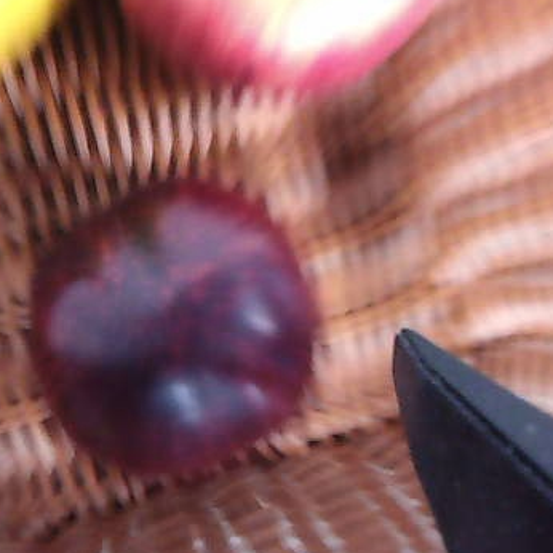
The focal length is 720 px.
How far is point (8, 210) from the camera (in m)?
0.192
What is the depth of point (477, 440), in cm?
9.2
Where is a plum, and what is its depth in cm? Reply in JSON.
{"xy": [173, 330], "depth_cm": 13.2}
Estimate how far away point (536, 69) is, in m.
0.157
